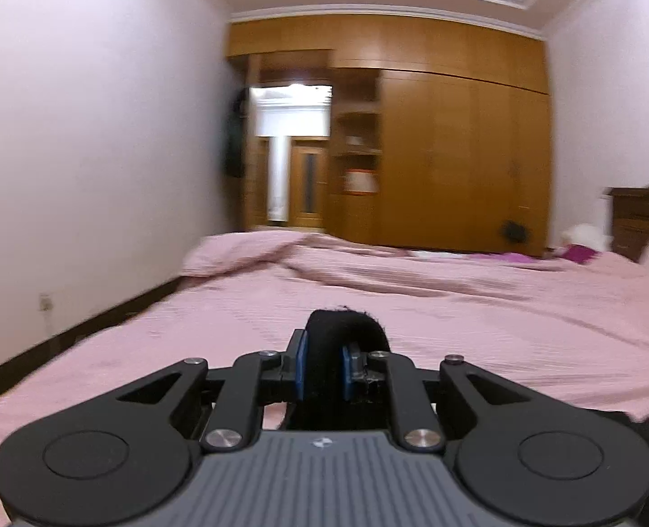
### Give me the depth of the spot at pixel 507,330.
0.72 metres

### For my depth test, please say which of the doorway at 291,156 and the white wall at 76,156 is the farther object.
the doorway

### What depth does the camera see the spot at pixel 603,260 at?
1.23 metres

### From the doorway at 291,156, how far is the white wall at 76,156?
2.47 metres

